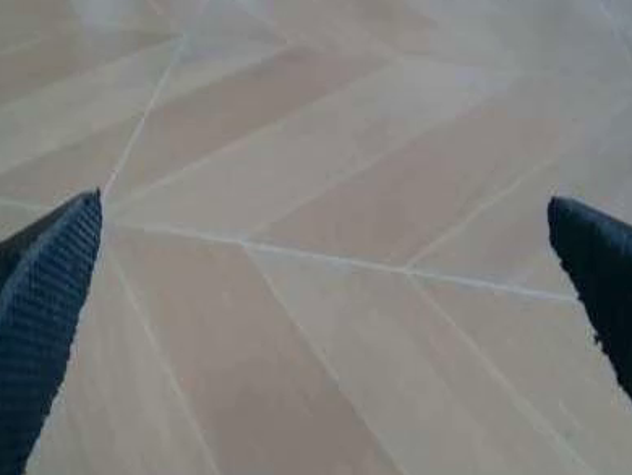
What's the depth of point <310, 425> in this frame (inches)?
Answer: 20.1 in, roughly.
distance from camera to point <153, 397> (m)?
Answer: It's roughly 0.514 m from the lens.
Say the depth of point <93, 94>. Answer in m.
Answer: It's about 0.820 m away.
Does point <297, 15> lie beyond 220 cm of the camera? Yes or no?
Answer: No
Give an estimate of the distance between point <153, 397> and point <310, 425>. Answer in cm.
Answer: I get 15.5 cm.
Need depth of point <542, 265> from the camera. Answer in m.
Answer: The camera is 0.651 m from point <542, 265>.
